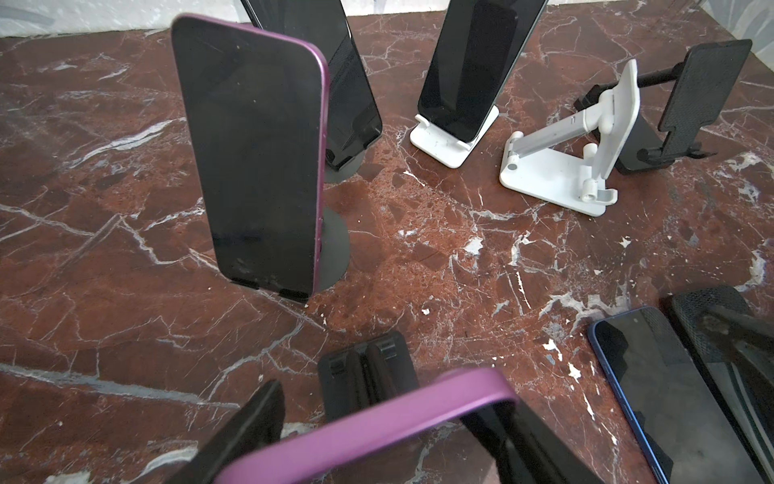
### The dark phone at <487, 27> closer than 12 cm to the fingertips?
No.

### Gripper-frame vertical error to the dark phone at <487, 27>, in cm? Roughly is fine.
Up: 13 cm.

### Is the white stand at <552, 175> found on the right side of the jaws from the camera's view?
Yes.

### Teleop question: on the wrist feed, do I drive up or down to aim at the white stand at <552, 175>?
Up.

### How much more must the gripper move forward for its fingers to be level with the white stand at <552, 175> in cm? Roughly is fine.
About 23 cm.

